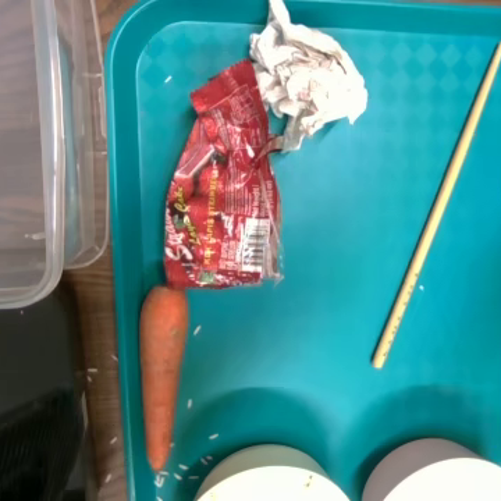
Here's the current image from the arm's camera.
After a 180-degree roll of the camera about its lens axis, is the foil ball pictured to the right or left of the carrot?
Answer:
left
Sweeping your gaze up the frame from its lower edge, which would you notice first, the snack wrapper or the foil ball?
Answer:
the snack wrapper
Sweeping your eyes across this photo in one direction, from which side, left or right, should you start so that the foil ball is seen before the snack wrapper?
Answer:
right
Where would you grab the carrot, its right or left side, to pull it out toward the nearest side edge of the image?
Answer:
left
